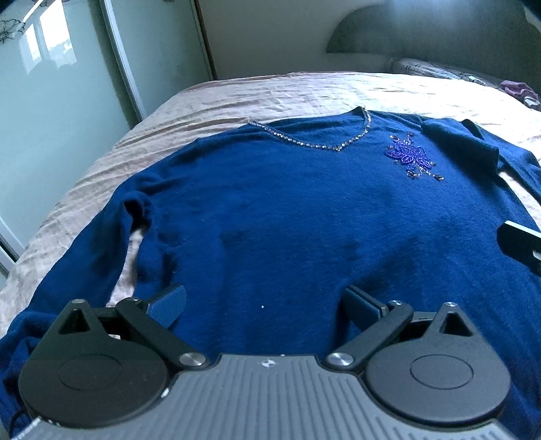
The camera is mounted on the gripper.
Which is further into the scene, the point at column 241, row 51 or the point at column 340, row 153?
The point at column 241, row 51.
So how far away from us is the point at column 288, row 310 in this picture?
Approximately 14.9 centimeters.
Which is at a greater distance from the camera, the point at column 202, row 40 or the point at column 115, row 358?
The point at column 202, row 40.
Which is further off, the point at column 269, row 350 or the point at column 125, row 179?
The point at column 125, row 179.
